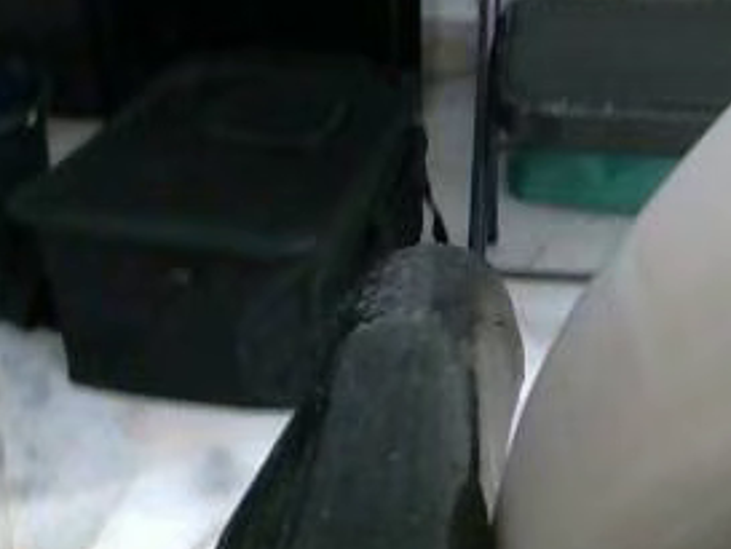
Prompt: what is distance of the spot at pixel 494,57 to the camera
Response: around 1.06 m

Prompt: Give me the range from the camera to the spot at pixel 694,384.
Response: around 0.07 m

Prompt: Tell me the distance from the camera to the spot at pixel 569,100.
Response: around 0.93 m

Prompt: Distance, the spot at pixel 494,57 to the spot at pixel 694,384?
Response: around 1.02 m

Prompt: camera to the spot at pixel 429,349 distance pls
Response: around 0.07 m

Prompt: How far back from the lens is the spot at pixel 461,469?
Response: around 0.07 m

